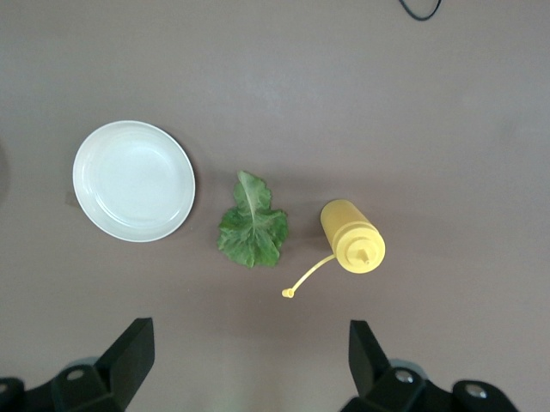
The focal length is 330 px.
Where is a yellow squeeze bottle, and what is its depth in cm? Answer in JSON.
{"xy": [357, 245], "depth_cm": 40.3}
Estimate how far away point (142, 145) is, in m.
0.537
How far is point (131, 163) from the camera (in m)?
0.545
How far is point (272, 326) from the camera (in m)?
0.622
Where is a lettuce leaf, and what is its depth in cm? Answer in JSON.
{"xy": [253, 229], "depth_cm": 56.0}
